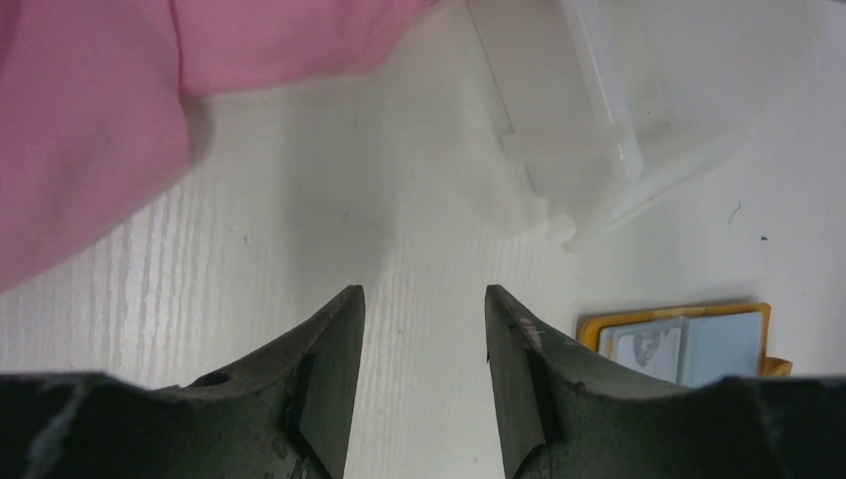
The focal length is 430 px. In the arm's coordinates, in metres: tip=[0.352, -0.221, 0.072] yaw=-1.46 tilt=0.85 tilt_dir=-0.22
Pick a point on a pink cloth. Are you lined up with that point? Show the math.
Pink cloth: pixel (101, 57)
Spot straight below the gripper: (381, 268)
Gap right in the picture ~ -0.099 m
Gap up in the picture ~ 0.079 m
Picture right, in the arm's axes = (cos(yaw), sin(yaw)) = (cos(-1.46), sin(-1.46)) = (0.111, -0.994)
Picture up, in the arm's axes = (-sin(yaw), cos(yaw)) = (0.994, 0.111)
Move = gap right * picture right + gap up * picture up = -0.099 * (0.111, -0.994) + 0.079 * (0.994, 0.111) = (0.068, 0.107) m
New position = tip + move = (0.352, -0.221) + (0.068, 0.107) = (0.420, -0.114) m
Distance to move = sqrt(0.068**2 + 0.107**2) = 0.127 m
Lined up (within 0.02 m)? 0.127 >= 0.02, so no
